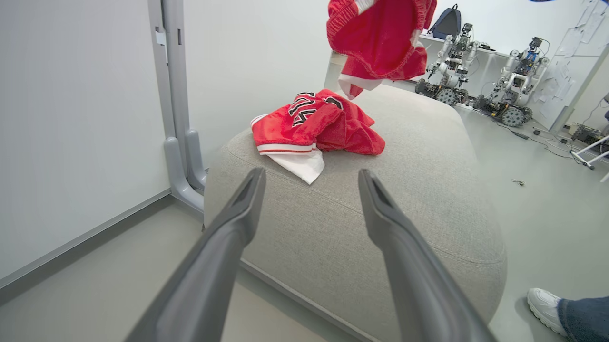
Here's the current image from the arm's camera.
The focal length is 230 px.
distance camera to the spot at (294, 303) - 0.531 m
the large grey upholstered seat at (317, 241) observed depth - 0.363 m
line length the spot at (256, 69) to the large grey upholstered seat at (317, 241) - 0.673 m
